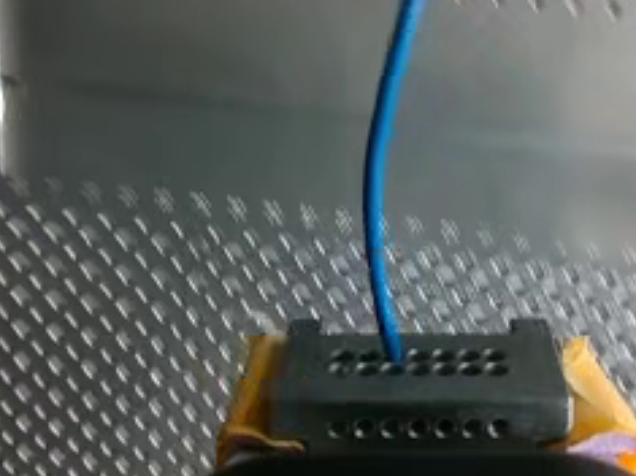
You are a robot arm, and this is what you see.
For this image, determine the depth of pixel <28, 401>. approx. 507 millimeters
In this picture, how far from the camera is pixel <488, 282>? approx. 451 millimeters
Please compute the straight-line distance between pixel <44, 379> and pixel <28, 401>. approx. 18 millimeters
What's the depth of pixel <101, 66> in this frame? approx. 449 millimeters
Give the depth of pixel <44, 379> relative to the camera. approx. 503 millimeters
